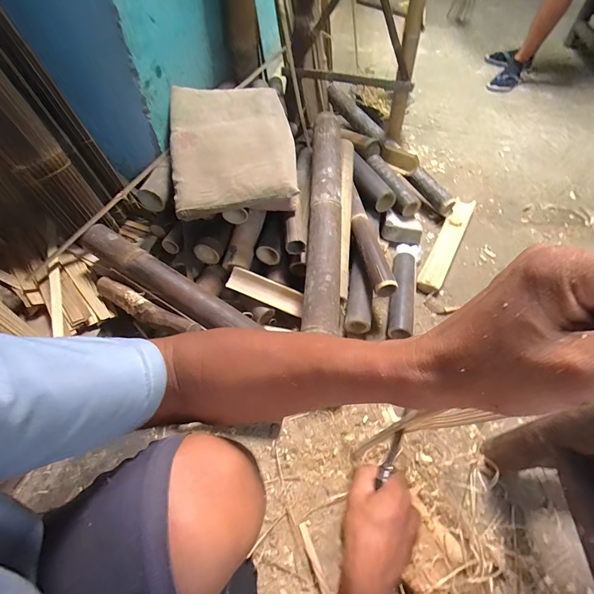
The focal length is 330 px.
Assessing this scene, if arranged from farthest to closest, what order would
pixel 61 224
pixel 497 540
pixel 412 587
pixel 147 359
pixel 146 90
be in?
pixel 61 224
pixel 146 90
pixel 497 540
pixel 412 587
pixel 147 359

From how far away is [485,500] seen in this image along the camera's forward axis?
0.640 m

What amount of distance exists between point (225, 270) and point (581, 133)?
5.499 ft

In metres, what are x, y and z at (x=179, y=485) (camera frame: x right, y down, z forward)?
(-0.080, 0.127, 0.222)

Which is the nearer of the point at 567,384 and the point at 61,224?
the point at 567,384

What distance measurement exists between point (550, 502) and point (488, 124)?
1481mm

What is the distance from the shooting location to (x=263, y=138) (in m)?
0.791

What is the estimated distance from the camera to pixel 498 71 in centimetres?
168.3

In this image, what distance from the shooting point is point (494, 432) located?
28.28 inches

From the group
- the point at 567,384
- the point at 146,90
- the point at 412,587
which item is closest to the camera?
the point at 567,384

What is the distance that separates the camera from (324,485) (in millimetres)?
654

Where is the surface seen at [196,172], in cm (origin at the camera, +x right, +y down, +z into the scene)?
(-23.2, -28.8, 76.0)

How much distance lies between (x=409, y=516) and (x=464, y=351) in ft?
0.894

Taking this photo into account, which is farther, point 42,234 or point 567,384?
point 42,234

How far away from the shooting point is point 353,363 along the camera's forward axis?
8.43 inches

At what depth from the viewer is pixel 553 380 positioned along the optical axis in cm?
14.1

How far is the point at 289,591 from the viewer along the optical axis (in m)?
0.558

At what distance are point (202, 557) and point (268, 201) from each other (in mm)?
687

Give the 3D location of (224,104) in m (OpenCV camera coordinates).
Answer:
(-0.192, -0.507, 0.863)

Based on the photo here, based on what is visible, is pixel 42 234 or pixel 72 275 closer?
pixel 72 275

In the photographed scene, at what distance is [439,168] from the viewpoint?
4.201 feet

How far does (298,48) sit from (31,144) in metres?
0.809

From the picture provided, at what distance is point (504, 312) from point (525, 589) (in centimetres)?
70.0
